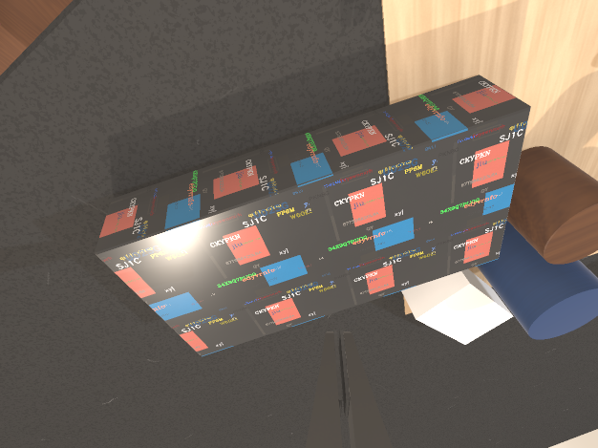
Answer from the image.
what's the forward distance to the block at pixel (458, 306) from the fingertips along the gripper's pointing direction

I'd say 11.4 centimeters.

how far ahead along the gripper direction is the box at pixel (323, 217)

It's 5.9 centimeters.

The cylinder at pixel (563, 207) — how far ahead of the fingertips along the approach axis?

Close to 8.1 centimeters.

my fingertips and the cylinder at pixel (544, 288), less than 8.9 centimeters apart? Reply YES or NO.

NO

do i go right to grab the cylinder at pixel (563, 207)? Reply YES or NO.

YES

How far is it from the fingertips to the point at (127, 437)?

The gap is 38.1 centimeters.

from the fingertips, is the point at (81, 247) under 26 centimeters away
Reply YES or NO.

YES

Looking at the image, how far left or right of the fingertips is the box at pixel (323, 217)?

For the box at pixel (323, 217): 0.4 centimeters to the left.

